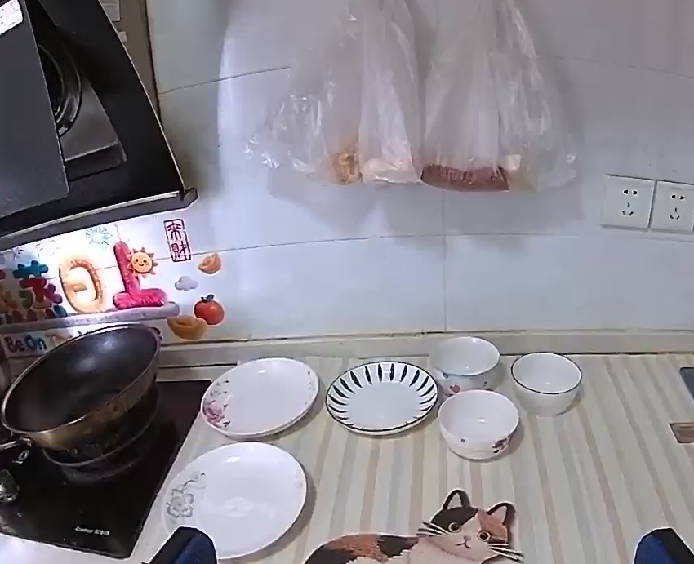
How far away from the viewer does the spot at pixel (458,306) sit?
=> I'd estimate 86.8 centimeters.
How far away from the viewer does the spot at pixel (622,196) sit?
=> I'd estimate 72.7 centimeters.
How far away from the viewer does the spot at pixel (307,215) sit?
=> I'd estimate 83.5 centimeters.
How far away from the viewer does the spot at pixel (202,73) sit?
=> I'd estimate 74.4 centimeters.
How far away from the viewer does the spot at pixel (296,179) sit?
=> I'd estimate 80.9 centimeters.
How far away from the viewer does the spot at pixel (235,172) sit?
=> I'd estimate 81.6 centimeters.
